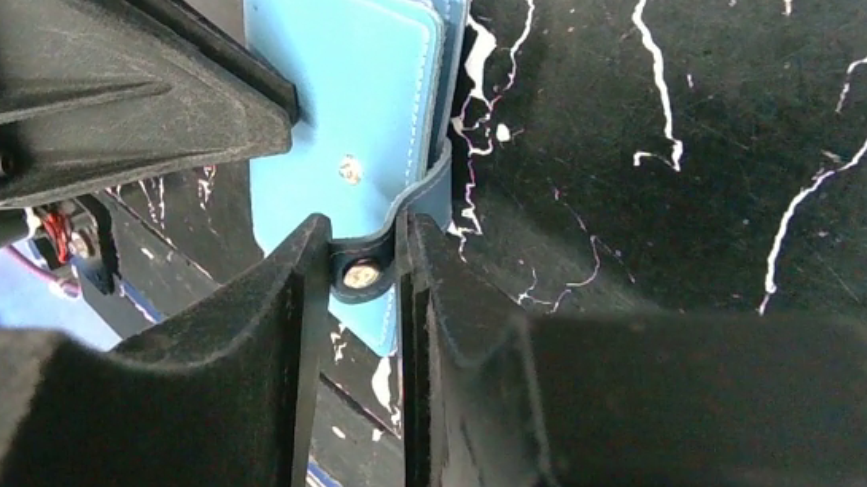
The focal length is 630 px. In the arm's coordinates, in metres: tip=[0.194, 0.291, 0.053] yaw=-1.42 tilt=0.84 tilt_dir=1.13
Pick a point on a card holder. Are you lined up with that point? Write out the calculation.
Card holder: at (361, 34)
Where the gripper would land if it went straight down: (410, 195)
Offset right in the picture ≈ -0.015 m
Offset up in the picture ≈ 0.040 m
Picture right, in the arm's axes = (cos(yaw), sin(yaw)) = (cos(-1.42), sin(-1.42)) = (0.150, -0.989)
Picture up, in the arm's axes = (-sin(yaw), cos(yaw)) = (0.989, 0.150)
Move = offset right × picture right + offset up × picture up = -0.015 × (0.150, -0.989) + 0.040 × (0.989, 0.150) = (0.037, 0.021) m
Goal = tip + move = (0.194, 0.291) + (0.037, 0.021) = (0.231, 0.312) m
Length of the move = √(0.037² + 0.021²) = 0.043 m
Lined up (within 0.02 m)? 0.043 ≥ 0.02, so no
